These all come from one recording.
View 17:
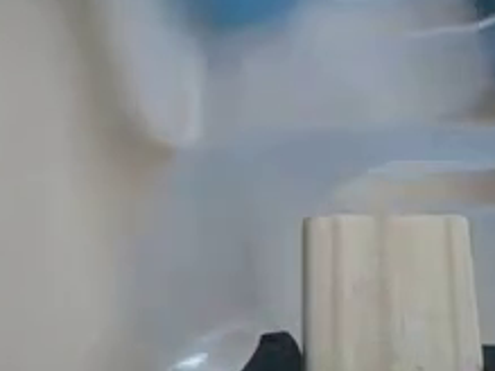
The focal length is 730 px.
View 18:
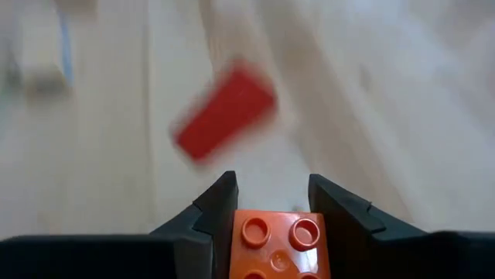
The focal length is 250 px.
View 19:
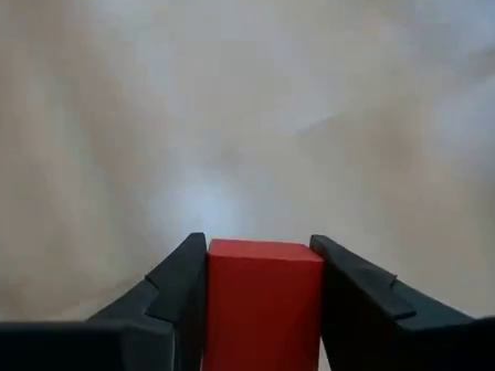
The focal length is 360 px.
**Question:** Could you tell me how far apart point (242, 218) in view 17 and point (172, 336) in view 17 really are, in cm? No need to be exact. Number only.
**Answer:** 4

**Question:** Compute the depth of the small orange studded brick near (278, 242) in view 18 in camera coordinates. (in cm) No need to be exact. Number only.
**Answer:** 8

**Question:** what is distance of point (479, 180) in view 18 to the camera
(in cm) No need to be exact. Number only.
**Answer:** 13

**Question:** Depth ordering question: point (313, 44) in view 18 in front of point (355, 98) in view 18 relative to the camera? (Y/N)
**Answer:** N

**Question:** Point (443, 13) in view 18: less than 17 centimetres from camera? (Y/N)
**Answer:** N

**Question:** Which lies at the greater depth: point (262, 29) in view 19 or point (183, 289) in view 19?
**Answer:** point (262, 29) in view 19

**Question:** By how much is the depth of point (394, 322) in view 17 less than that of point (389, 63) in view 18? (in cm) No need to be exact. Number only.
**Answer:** 8

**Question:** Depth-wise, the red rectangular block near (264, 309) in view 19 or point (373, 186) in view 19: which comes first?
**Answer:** red rectangular block near (264, 309) in view 19

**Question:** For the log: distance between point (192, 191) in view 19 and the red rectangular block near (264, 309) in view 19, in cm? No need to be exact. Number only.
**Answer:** 7

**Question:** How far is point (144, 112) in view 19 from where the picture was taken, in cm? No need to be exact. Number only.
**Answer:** 15

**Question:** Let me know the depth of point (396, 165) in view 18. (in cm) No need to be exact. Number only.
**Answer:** 14

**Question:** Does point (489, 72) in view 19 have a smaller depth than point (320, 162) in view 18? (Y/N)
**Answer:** N

